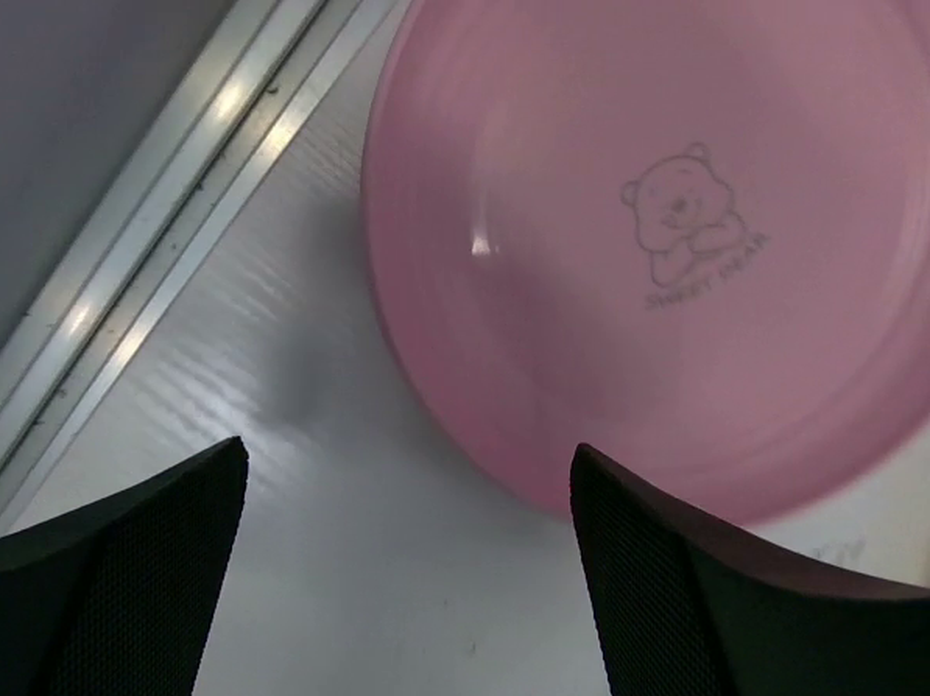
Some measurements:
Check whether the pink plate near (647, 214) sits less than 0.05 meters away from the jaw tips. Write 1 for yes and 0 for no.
0
